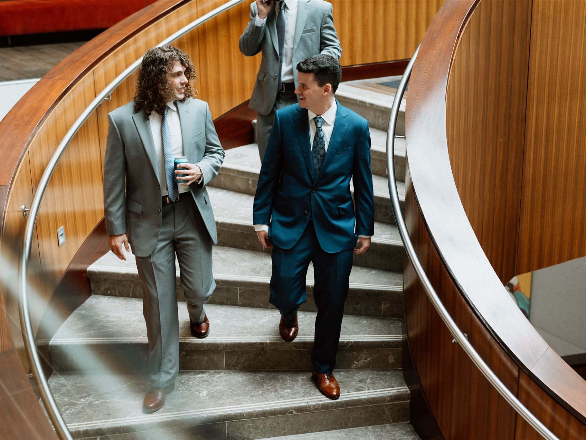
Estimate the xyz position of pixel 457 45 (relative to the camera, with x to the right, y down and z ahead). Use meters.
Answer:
(0.78, -0.82, 3.14)

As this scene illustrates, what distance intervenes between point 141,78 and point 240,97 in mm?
2029

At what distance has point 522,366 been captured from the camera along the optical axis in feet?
7.05

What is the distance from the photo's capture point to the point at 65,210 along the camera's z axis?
3277mm

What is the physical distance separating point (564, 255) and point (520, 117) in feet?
3.33

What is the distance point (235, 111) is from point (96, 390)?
2357 millimetres

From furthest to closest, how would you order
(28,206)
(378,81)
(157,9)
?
(378,81)
(157,9)
(28,206)

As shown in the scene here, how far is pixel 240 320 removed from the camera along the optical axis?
3.49 meters

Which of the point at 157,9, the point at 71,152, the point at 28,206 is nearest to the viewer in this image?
the point at 28,206

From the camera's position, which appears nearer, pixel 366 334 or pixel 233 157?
pixel 366 334

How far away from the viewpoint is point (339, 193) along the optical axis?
294 centimetres

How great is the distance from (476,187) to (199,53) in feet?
6.76

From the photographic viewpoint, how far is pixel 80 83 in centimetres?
343

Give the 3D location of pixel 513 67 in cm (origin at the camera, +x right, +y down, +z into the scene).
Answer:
(120, -83, 363)

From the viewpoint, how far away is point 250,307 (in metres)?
3.65

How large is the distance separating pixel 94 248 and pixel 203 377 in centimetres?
103

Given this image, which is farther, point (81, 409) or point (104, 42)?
point (104, 42)

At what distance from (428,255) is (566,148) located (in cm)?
164

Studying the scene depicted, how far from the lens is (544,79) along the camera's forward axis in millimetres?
3737

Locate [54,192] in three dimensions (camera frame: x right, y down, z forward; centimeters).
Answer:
(-109, -12, 307)

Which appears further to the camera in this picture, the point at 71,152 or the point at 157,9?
the point at 157,9

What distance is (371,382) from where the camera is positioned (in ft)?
10.7

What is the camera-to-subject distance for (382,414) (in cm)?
320
